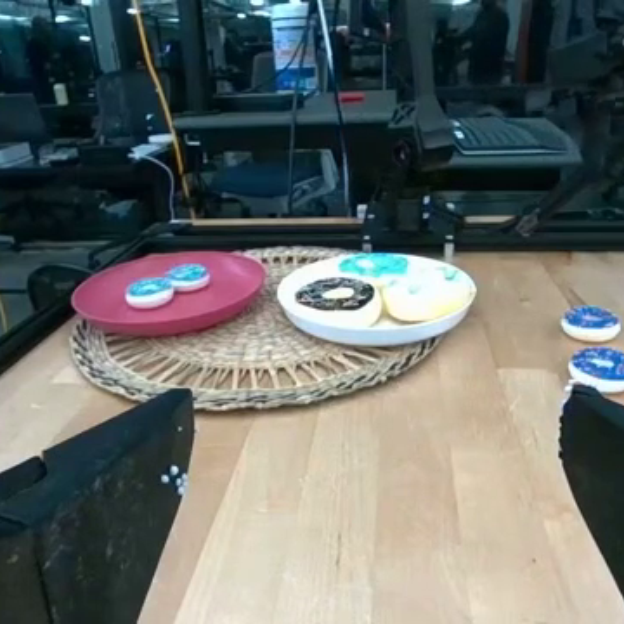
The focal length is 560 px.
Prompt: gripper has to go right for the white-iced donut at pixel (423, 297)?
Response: yes

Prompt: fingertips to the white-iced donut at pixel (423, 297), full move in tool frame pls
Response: 73 millimetres right; 100 millimetres down; 385 millimetres forward

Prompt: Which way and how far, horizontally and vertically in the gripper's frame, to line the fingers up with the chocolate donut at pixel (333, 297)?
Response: 8 millimetres left; 107 millimetres down

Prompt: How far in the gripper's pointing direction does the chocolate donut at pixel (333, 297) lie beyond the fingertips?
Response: 406 millimetres

